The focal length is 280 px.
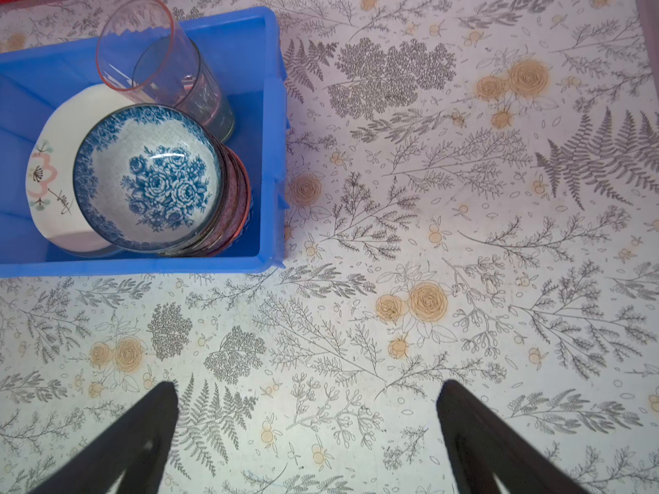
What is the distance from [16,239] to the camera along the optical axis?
315 millimetres

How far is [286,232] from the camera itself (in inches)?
13.03

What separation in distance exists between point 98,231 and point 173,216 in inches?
2.49

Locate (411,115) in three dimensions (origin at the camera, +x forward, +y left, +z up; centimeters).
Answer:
(33.8, -9.7, 14.7)

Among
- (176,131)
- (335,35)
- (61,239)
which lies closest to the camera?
(176,131)

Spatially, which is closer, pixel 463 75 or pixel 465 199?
pixel 465 199

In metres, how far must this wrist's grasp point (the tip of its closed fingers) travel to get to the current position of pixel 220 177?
0.187

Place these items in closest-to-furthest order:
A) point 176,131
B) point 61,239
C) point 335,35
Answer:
point 176,131 → point 61,239 → point 335,35

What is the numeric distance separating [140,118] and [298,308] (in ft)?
0.758

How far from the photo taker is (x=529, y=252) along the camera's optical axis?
30.5cm

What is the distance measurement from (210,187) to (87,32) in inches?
16.29

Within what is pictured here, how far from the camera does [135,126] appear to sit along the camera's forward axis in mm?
228

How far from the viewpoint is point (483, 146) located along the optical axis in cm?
32.5

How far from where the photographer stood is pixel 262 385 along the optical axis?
1.012 feet

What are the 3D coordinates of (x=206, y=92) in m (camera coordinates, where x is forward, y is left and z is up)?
(0.274, 0.128, 0.150)

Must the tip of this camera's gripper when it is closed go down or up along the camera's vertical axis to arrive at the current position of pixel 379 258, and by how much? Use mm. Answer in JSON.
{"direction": "up", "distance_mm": 36}

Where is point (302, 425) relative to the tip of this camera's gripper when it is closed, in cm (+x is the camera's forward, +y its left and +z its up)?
(20.4, 2.2, -13.1)

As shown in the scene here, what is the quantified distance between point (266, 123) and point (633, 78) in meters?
0.396

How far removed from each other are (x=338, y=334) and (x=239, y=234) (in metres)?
0.148

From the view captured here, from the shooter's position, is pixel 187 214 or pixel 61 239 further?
pixel 61 239

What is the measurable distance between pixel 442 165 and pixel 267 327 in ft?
0.872

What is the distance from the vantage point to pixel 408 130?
336mm

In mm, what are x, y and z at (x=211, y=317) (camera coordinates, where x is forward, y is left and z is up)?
(324, 143, -79)

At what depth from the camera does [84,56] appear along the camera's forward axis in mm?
290

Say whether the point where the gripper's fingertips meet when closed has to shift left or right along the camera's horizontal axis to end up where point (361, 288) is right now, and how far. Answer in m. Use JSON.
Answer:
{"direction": "right", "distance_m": 0.043}

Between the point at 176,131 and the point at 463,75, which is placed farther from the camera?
the point at 463,75

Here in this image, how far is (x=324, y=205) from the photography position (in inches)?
13.06
